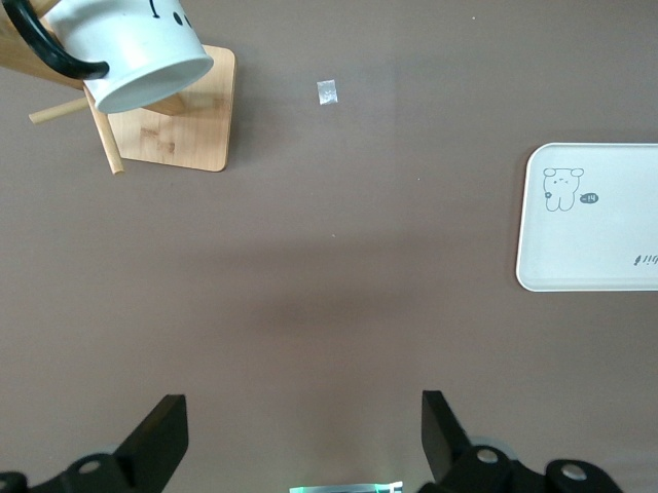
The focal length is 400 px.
Report the cup @ (129,46)'s offset above or below the gripper's aim line in the tool frame. (Unit: inches)
On the wrist cam picture, the cup @ (129,46) is away from where the fingers aim, vertically, by 7.4 inches up.

If we only count the gripper's forward direction, how far is the cup @ (129,46) from the fingertips in inches?
Counting only the direction the gripper points, the cup @ (129,46) is ahead of the jaw tips by 4.4 inches.

how far sideways is the cup @ (129,46) from the tool tip
(Unit: inches)
Laterally, the cup @ (129,46) lies away from the gripper tips by 4.9 inches left.

